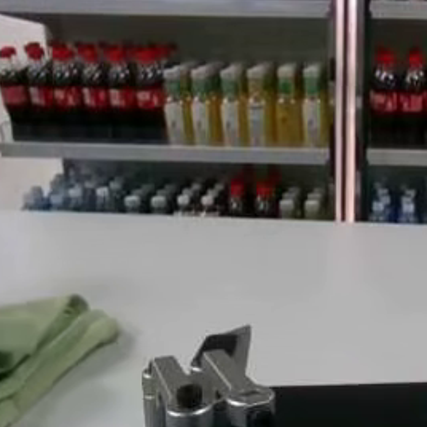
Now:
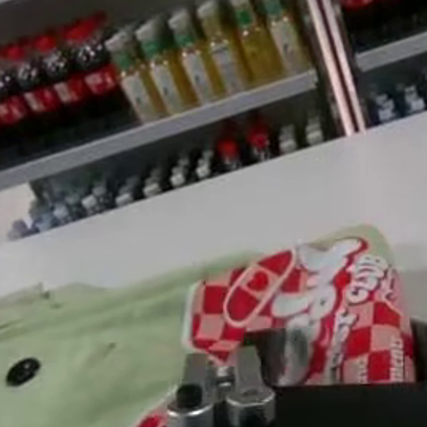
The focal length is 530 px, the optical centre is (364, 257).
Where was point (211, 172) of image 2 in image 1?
[214, 204]
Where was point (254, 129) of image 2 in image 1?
[264, 180]
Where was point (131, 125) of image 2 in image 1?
[161, 141]
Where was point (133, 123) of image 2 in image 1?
[162, 141]
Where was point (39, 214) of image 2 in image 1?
[58, 187]
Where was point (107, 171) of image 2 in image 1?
[129, 171]
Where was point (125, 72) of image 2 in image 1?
[171, 98]
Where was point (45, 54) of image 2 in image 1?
[112, 63]
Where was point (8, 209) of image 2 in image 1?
[34, 174]
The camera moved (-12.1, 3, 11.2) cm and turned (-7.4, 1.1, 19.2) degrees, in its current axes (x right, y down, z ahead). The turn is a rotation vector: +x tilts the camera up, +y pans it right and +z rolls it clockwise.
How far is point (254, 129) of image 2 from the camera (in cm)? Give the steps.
In image 1: (264, 180)
Lens distortion: small
Without the rotation = (264, 180) rotated by (7.4, -1.1, -19.2) degrees = (219, 150)
Parallax in x = 219 - 254 = -35 px
Pixels from centre = 219 - 364 = -145 px
Depth = (focal length × move right - pixels from centre × move ahead) / parallax = (530 × (-12.1) - (-145) × 11.2) / (-35) = (-6413 - (-1624)) / (-35) = -4789 / (-35) = 136.8 cm
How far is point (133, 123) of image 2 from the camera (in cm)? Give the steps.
In image 1: (162, 141)
Lens distortion: small
Without the rotation = (162, 141) rotated by (7.4, -1.1, -19.2) degrees = (105, 146)
Parallax in x = 105 - 133 = -28 px
Pixels from centre = 105 - 364 = -259 px
Depth = (focal length × move right - pixels from centre × move ahead) / parallax = (530 × (-12.1) - (-259) × 11.2) / (-28) = (-6413 - (-2900.8)) / (-28) = -3512.2 / (-28) = 125.4 cm
